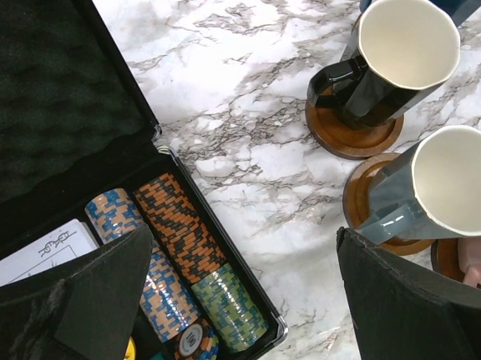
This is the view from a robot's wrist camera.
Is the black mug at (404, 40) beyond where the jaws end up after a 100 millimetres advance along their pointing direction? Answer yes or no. yes
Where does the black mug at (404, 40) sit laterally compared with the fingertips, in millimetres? 126 millimetres to the right
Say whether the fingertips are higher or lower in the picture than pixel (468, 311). higher
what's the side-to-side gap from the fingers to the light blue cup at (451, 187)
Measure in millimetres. 162 millimetres to the right
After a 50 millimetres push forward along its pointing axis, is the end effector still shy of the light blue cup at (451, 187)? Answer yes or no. yes
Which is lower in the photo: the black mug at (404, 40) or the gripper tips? the gripper tips
